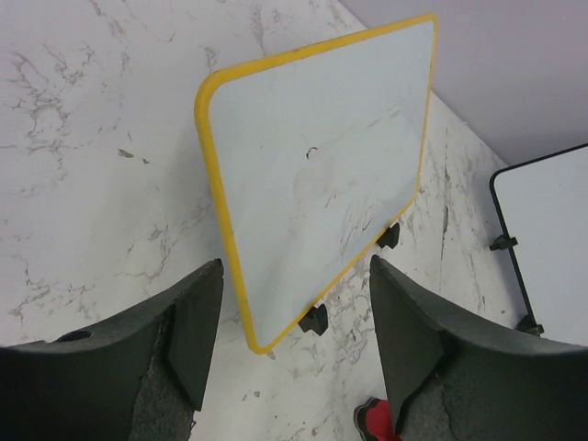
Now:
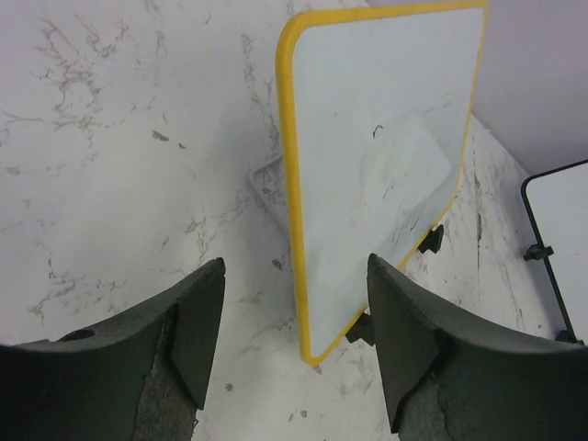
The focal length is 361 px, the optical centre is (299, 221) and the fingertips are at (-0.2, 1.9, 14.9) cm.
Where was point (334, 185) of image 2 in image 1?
[267, 205]
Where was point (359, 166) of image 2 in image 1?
[294, 185]
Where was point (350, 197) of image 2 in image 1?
[286, 213]
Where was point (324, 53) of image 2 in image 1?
[242, 102]
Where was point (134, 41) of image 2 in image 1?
[100, 65]
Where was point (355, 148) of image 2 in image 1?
[286, 171]
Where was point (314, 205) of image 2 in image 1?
[247, 224]
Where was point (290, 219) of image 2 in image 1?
[223, 237]
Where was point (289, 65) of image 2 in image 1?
[206, 118]
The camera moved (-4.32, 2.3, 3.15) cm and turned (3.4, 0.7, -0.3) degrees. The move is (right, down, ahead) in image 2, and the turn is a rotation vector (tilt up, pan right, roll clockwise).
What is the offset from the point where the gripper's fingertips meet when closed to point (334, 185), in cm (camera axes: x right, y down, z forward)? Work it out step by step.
Match in image 1: (267, 205)
Lens distortion: small
Without the rotation = (267, 205) rotated by (-3.4, -0.7, 0.3) degrees = (263, 226)
Shift in x = 263 - 334 = -71 px
Pixels from centre = 263 - 299 = -36 px
Depth = (focal length · move right - pixels from centre · move ahead) / shift = (361 · (-4.32) - (-36) · 3.15) / (-71) = (-1559.52 - (-113.4)) / (-71) = -1446.12 / (-71) = 20.4 cm
Right of the camera = (x - centre x) · depth / focal length = (334 - 299) · 20.4 / 361 = 2.0 cm
Down from the camera = (y - centre y) · depth / focal length = (185 - 221) · 20.4 / 361 = -2.0 cm
Offset = (right, down, depth) - fingertips = (2.0, -2.0, 20.4) - (-0.2, 1.9, 14.9) = (2.2, -3.9, 5.5) cm
Is that point where the fingertips would close? no
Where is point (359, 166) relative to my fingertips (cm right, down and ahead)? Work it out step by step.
Match in image 1: (294, 185)
Lens distortion: small
Without the rotation = (294, 185) rotated by (-3.4, -0.7, 0.3) degrees = (290, 206)
Shift in x = 290 - 359 = -69 px
Pixels from centre = 290 - 299 = -9 px
Depth = (focal length · move right - pixels from centre · move ahead) / shift = (361 · (-4.32) - (-9) · 3.15) / (-69) = (-1559.52 - (-28.35)) / (-69) = -1531.17 / (-69) = 22.2 cm
Right of the camera = (x - centre x) · depth / focal length = (359 - 299) · 22.2 / 361 = 3.7 cm
Down from the camera = (y - centre y) · depth / focal length = (166 - 221) · 22.2 / 361 = -3.4 cm
Offset = (right, down, depth) - fingertips = (3.7, -3.4, 22.2) - (-0.2, 1.9, 14.9) = (3.9, -5.3, 7.3) cm
Is that point where the fingertips would close? no
